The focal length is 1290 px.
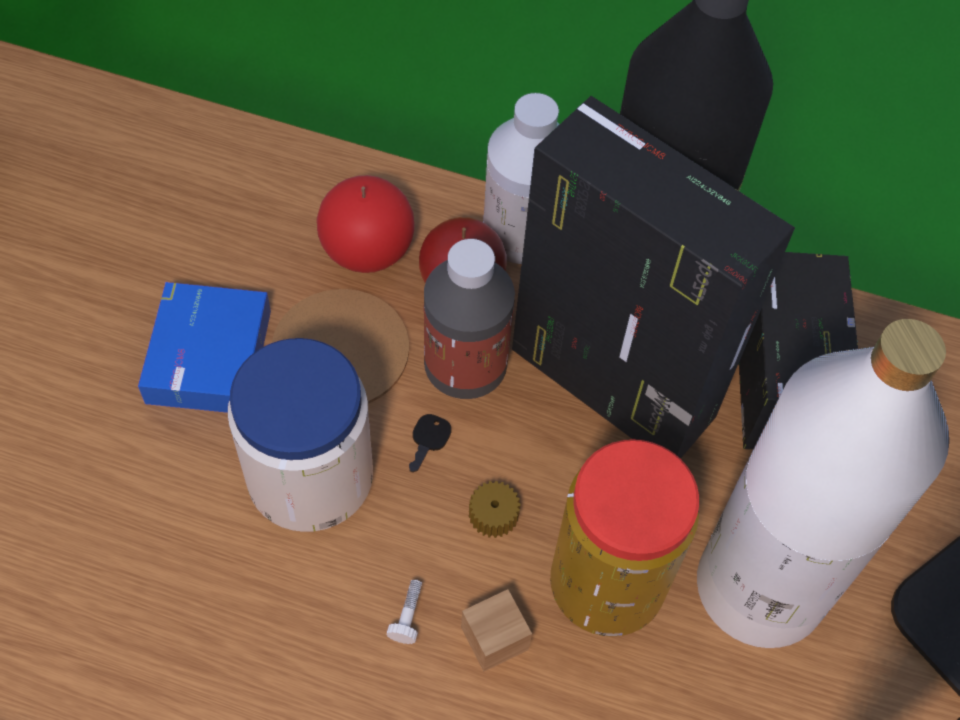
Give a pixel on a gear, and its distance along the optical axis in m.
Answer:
(494, 509), 0.865 m

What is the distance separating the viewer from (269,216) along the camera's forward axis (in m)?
1.002

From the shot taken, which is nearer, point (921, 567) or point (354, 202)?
point (921, 567)

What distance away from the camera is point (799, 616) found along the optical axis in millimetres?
788

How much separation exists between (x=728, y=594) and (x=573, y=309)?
20.7 centimetres

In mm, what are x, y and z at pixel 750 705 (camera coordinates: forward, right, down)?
(822, 173, 221)

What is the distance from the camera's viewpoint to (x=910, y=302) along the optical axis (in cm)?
201.3

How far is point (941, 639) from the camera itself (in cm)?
83.8

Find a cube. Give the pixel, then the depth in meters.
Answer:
(495, 630), 0.807 meters

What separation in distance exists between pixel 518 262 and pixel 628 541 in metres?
0.323

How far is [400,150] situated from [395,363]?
4.090ft

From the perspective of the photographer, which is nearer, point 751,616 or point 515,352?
point 751,616

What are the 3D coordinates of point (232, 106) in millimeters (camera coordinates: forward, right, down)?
(2164, -416, -426)

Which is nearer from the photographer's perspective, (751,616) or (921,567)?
(751,616)

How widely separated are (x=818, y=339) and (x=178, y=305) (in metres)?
0.450

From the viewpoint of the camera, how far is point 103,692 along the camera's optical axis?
81.2cm

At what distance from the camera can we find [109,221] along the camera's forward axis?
0.994 meters

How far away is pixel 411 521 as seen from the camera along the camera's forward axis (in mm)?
877

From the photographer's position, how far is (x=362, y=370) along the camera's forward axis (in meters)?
0.931
